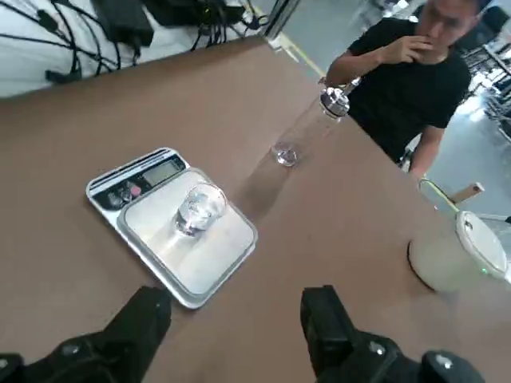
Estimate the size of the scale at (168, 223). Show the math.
Physical size ≈ 20.4 cm
Edges: (127, 163), (228, 277)
Size in pixels = √((228 - 127)² + (277 - 163)²) = 152 px
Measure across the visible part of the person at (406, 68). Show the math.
Physical size ≈ 48.6 cm
Edges: (353, 43), (463, 95)
Size in pixels = √((463 - 353)² + (95 - 43)²) = 122 px
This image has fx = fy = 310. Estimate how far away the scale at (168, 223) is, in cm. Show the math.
Depth = focal length · physical size / size in pixels = 310 · 20.4 / 152 = 41.6 cm
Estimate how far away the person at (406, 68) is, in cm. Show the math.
Depth = focal length · physical size / size in pixels = 310 · 48.6 / 122 = 123.5 cm
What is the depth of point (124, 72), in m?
0.526
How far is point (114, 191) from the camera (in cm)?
38.8
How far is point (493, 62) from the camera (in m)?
5.414
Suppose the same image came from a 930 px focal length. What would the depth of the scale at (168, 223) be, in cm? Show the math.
Depth = focal length · physical size / size in pixels = 930 · 20.4 / 152 = 124.8 cm
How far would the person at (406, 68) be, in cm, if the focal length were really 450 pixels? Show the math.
Depth = focal length · physical size / size in pixels = 450 · 48.6 / 122 = 179.3 cm
